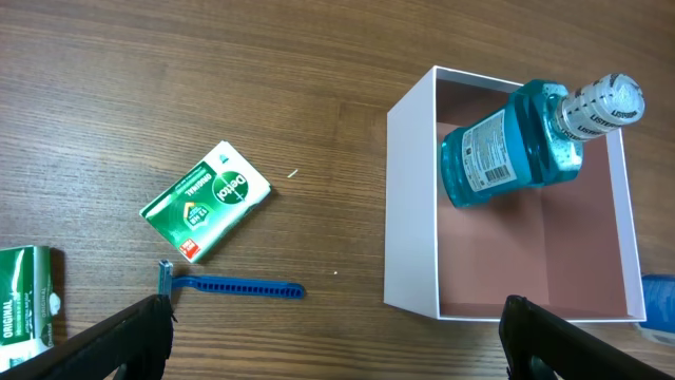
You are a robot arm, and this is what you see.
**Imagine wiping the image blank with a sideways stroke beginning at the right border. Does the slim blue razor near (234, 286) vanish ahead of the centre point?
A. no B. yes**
A

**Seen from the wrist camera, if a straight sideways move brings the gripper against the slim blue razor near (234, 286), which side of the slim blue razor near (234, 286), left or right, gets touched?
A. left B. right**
B

